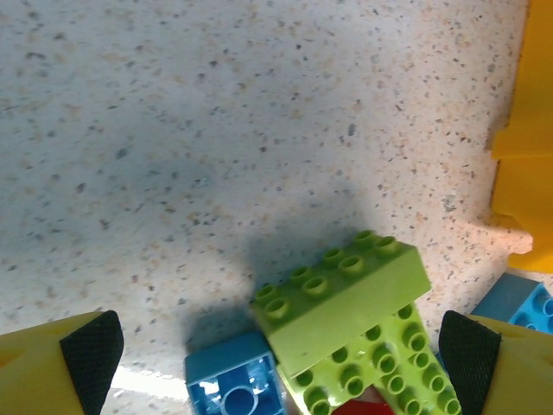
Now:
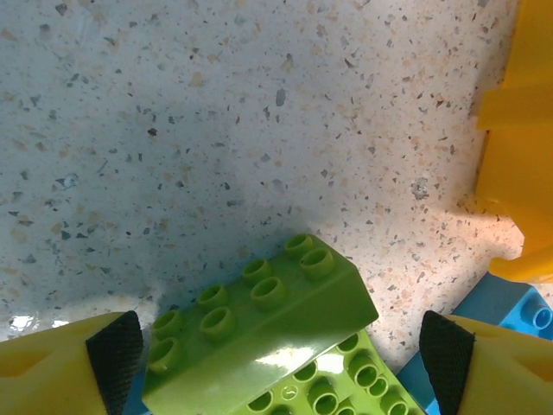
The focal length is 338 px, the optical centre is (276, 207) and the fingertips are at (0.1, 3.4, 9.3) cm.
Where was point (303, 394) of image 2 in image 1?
[369, 356]
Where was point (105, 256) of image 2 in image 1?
[222, 240]
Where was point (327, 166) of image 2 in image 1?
[382, 181]
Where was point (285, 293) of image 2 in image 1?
[364, 266]
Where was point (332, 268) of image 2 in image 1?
[398, 249]
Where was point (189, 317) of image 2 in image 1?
[283, 290]
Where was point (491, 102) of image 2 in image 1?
[501, 139]
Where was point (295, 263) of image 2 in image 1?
[364, 250]
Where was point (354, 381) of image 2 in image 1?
[408, 347]
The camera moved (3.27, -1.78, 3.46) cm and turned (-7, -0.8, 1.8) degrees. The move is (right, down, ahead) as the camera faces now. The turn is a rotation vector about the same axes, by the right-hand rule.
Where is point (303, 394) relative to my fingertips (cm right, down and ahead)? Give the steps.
In image 1: (369, 356)
Lens distortion: small
With the camera's turn undone = (369, 356) rotated by (7, 0.8, -1.8) degrees = (374, 307)
Shift in y = 307 - 394 = -87 px
Pixels from centre = 307 - 207 = 100 px
Depth = (focal length * move down - pixels from centre * move ahead) / shift = (338 * (-1.78) - 100 * 3.46) / (-87) = (-601.64 - 346) / (-87) = -947.64 / (-87) = 10.9 cm
Right of the camera = (x - centre x) * depth / focal length = (303 - 276) * 10.9 / 338 = 0.9 cm
Down from the camera = (y - centre y) * depth / focal length = (394 - 207) * 10.9 / 338 = 6.0 cm
Offset = (right, down, depth) - fingertips = (0.9, 6.0, 10.9) - (0.1, 3.4, 9.3) = (0.8, 2.6, 1.6) cm
Would the fingertips close on that exact spot? no
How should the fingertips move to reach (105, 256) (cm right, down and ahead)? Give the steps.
In image 1: (222, 240)
Lens distortion: small
With the camera's turn undone = (222, 240) rotated by (7, 0.8, -1.8) degrees = (227, 200)
Shift in x = 227 - 105 = 122 px
Pixels from centre = 227 - 276 = -49 px
Depth = (focal length * move right - pixels from centre * move ahead) / shift = (338 * 3.27 - (-49) * 3.46) / 122 = (1105.26 - (-169.54)) / 122 = 1274.8 / 122 = 10.4 cm
Right of the camera = (x - centre x) * depth / focal length = (105 - 276) * 10.4 / 338 = -5.3 cm
Down from the camera = (y - centre y) * depth / focal length = (256 - 207) * 10.4 / 338 = 1.5 cm
Offset = (right, down, depth) - fingertips = (-5.3, 1.5, 10.4) - (0.1, 3.4, 9.3) = (-5.4, -1.9, 1.1) cm
Would the fingertips close on that exact spot? no
